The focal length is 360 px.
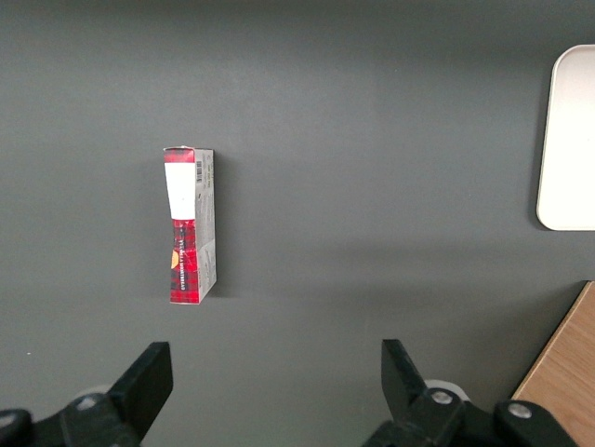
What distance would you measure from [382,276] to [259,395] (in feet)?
0.947

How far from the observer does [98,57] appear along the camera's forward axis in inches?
19.90

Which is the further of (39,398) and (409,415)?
(39,398)

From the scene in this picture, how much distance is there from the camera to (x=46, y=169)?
1.750ft

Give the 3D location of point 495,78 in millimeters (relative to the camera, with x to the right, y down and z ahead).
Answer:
(282, -215, 516)

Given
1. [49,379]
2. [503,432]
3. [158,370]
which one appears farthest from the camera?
[49,379]

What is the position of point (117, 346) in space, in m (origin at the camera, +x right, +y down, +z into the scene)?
(-0.300, 0.194, 0.589)

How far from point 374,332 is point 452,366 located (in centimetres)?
14.7

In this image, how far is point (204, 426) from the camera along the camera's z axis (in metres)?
0.619

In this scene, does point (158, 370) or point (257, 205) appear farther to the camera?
point (257, 205)

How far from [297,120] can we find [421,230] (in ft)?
0.825

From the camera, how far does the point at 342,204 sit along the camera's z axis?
0.549 m

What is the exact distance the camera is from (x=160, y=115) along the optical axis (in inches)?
20.48

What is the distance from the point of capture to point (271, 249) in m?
0.561

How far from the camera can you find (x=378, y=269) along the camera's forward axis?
1.867 feet

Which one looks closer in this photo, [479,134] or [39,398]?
[479,134]

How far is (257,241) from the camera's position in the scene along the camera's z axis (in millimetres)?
559

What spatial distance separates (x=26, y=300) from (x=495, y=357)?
77.1cm

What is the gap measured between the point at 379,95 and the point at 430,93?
7.4 cm

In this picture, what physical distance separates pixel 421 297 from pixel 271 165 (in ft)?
1.035

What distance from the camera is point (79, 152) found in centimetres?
52.9

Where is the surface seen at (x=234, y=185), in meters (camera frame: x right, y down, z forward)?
(-0.098, -0.064, 0.543)

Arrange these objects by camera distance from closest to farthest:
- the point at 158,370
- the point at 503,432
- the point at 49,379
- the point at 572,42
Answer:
the point at 503,432 < the point at 158,370 < the point at 572,42 < the point at 49,379
